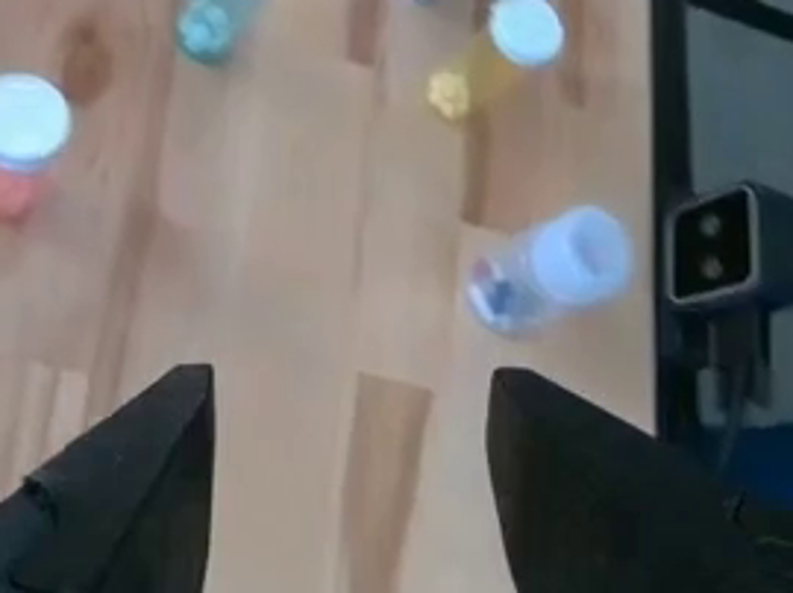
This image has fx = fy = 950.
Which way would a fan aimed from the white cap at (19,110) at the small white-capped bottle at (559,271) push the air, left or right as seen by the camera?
Right.
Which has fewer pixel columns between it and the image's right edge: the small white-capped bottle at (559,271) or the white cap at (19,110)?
The small white-capped bottle.
